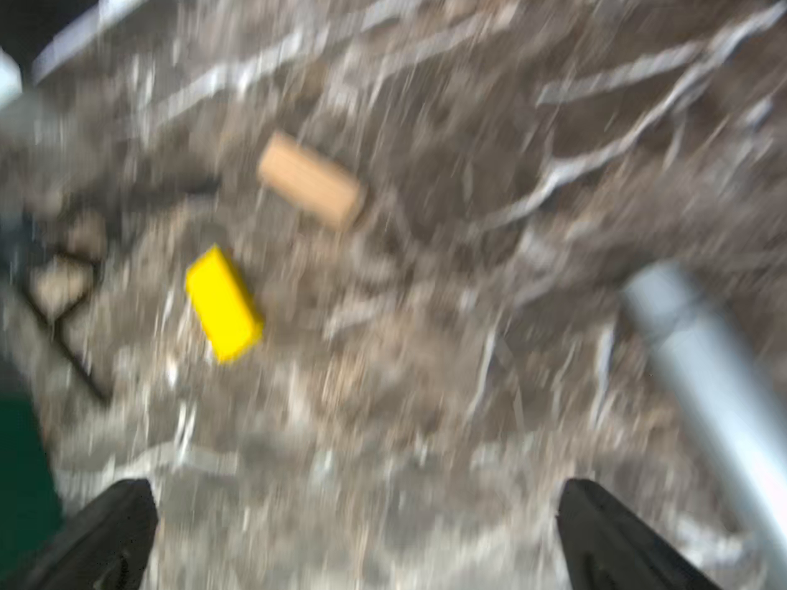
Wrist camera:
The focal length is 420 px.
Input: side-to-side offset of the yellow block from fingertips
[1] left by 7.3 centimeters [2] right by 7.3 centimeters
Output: 1
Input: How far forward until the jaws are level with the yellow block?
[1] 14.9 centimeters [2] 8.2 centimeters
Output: 1
